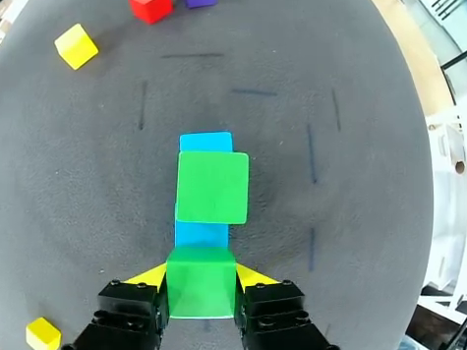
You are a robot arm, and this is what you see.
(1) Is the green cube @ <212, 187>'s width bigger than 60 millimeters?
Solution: No.
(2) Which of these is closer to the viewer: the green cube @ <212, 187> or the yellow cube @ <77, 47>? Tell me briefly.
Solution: The green cube is nearer the lens.
